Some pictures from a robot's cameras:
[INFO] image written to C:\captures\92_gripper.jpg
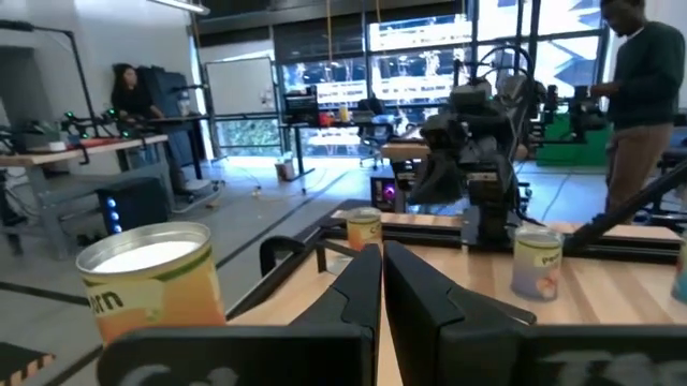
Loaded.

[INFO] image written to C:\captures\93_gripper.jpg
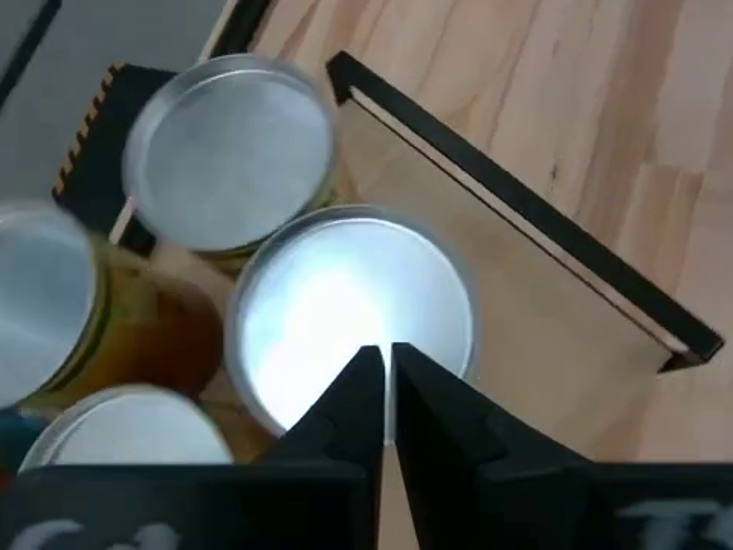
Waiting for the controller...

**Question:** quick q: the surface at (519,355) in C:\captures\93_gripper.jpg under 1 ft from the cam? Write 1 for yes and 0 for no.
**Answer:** 1

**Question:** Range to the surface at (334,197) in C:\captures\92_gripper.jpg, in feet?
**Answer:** The camera is 13.1 ft from the surface at (334,197) in C:\captures\92_gripper.jpg.

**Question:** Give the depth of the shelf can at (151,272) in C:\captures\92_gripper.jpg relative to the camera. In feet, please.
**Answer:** 0.6 ft from the camera.

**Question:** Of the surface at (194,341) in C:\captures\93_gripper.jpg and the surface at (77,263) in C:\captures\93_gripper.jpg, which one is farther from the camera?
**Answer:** The surface at (194,341) in C:\captures\93_gripper.jpg is more distant.

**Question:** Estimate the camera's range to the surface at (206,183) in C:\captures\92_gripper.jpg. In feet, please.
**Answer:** Its depth is about 14.0 ft.

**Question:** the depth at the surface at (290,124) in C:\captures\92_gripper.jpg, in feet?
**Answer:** Its depth is about 14.9 ft.

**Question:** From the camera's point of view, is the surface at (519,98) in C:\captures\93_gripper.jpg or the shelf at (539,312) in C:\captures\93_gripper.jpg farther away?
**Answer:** The surface at (519,98) in C:\captures\93_gripper.jpg is deeper.

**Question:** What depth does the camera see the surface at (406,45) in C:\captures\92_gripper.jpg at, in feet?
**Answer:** I'd estimate 15.2 ft.

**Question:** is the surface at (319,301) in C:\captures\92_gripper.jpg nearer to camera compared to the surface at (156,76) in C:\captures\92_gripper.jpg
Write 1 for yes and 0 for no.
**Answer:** 1

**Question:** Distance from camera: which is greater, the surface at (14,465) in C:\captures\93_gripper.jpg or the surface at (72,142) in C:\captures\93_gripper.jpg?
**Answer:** The surface at (72,142) in C:\captures\93_gripper.jpg is further.

